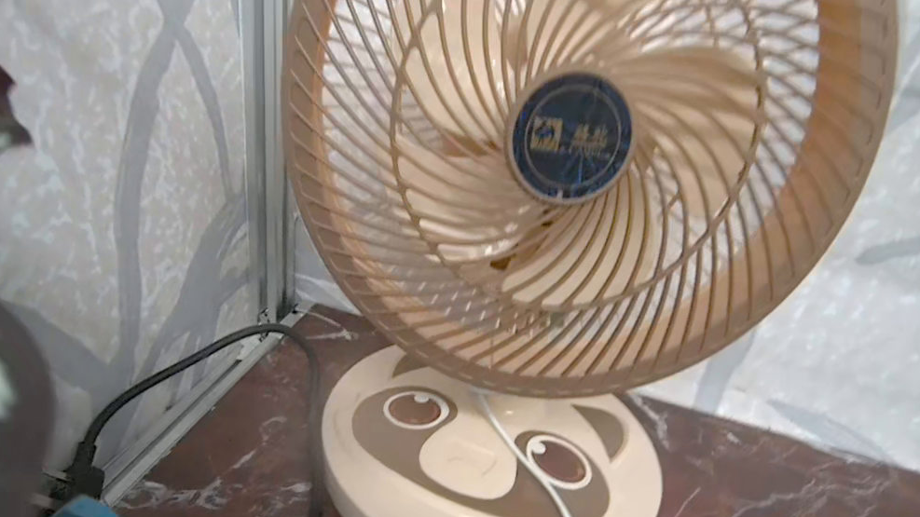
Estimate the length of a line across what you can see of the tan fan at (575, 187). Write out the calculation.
Actual span ~ 22.8 cm
Endpoints: (294, 187), (859, 187)
Span in the image = 859 - 294 = 565 px
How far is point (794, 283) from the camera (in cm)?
26.4
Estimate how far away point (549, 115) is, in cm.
23.9
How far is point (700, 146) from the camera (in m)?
0.249
